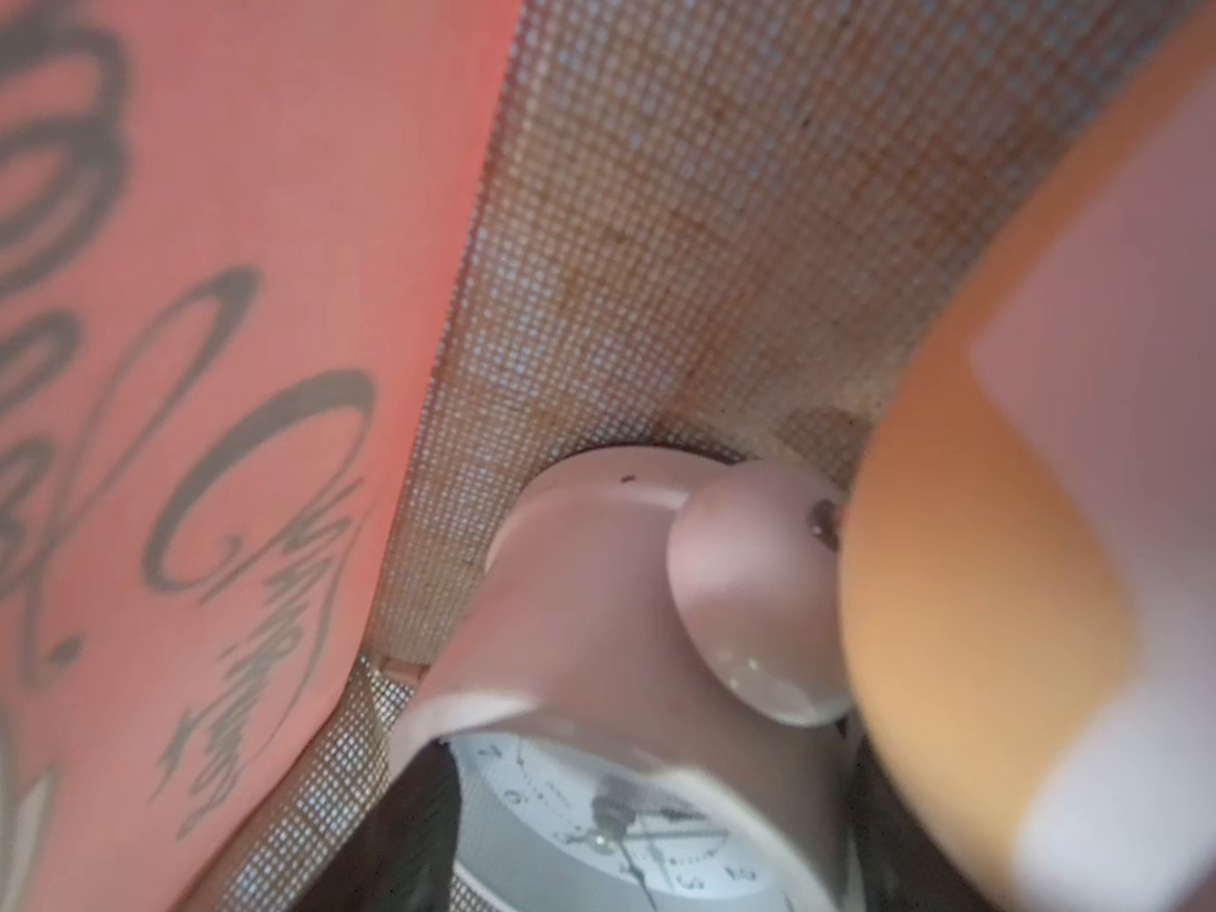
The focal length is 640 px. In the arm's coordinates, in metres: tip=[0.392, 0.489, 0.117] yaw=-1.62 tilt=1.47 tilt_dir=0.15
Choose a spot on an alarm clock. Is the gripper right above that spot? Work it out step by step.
Alarm clock: at (580, 684)
Spot straight below the gripper: (664, 811)
Error right in the picture: about 0.013 m, after correcting for the viewing angle (in raw pixels, the point is left of the landing spot)
Error up in the picture: about 0.006 m
Picture right, in the arm's axes = (cos(yaw), sin(yaw)) = (cos(-1.62), sin(-1.62)) = (-0.049, -0.999)
Picture up, in the arm's axes = (-sin(yaw), cos(yaw)) = (0.999, -0.049)
Move = error right * picture right + error up * picture up = 0.013 * (-0.049, -0.999) + 0.006 * (0.999, -0.049) = (0.005, -0.013) m
New position = tip + move = (0.392, 0.489) + (0.005, -0.013) = (0.397, 0.476) m
Length of the move = sqrt(0.005^2 + (-0.013)^2) = 0.014 m
Lined up (within 0.02 m)? 0.014 < 0.02, so yes
